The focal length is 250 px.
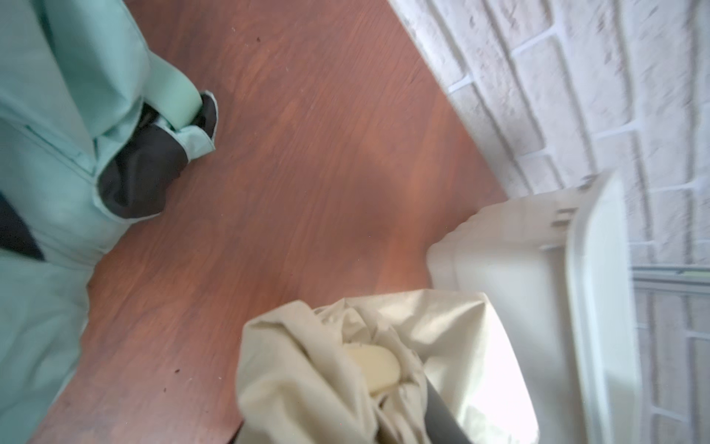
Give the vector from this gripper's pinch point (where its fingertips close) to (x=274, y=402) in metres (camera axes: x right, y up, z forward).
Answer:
(-0.019, 0.009, -0.032)

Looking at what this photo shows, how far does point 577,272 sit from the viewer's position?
0.186 m

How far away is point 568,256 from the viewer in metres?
0.181

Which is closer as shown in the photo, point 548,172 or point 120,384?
point 120,384

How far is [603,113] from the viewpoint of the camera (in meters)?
0.334

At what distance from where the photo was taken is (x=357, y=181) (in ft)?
0.784

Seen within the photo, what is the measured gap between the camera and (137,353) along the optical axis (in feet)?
0.451

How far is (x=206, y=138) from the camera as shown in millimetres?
141

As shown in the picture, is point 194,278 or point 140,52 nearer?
point 140,52

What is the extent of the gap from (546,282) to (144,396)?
288 millimetres

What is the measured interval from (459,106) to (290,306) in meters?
0.416

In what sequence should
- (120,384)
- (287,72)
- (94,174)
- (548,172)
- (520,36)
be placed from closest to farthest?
(94,174)
(120,384)
(287,72)
(520,36)
(548,172)

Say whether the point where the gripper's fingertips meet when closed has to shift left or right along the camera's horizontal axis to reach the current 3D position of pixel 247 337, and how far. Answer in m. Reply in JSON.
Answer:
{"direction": "left", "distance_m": 0.034}

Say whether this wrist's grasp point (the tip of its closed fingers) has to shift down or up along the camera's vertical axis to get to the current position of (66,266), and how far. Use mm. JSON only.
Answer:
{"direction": "up", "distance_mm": 37}

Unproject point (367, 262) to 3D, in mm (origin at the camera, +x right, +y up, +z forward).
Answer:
(18, -31, 242)

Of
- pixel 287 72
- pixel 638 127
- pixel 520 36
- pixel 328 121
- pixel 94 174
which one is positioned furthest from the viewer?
pixel 638 127

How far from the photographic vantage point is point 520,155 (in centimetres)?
43.3

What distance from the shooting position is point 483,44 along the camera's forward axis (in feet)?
1.028

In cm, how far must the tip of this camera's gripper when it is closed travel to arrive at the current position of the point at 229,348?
10.8

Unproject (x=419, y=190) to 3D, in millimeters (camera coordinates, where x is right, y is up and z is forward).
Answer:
(84, 43, 298)

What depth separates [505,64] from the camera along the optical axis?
32.4cm

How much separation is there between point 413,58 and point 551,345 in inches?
12.49

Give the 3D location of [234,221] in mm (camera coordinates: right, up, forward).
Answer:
(-79, 5, 170)

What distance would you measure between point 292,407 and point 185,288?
0.406 feet

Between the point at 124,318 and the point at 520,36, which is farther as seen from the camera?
the point at 520,36

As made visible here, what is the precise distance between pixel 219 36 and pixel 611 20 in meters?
0.380

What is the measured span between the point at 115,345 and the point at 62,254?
65 mm
